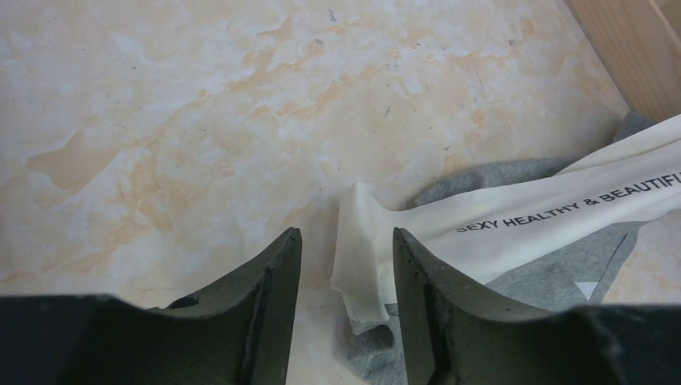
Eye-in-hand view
**Looking at this photo, is the point at column 596, row 57 or the point at column 237, row 356 farther from where the picture was taken?**
the point at column 596, row 57

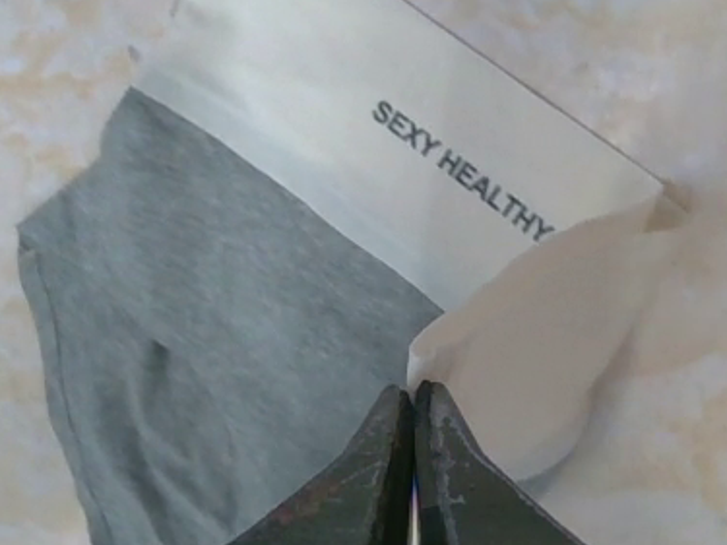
**Looking at this photo, is the point at column 179, row 512 or the point at column 698, row 439 farther from where the picture was taken?**
the point at column 179, row 512

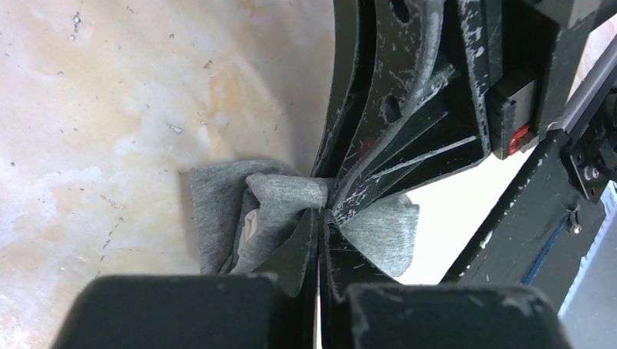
**Looking at this photo, is the point at column 208, row 105 or the point at column 483, row 247 farther from where the picture was taken?**
the point at column 483, row 247

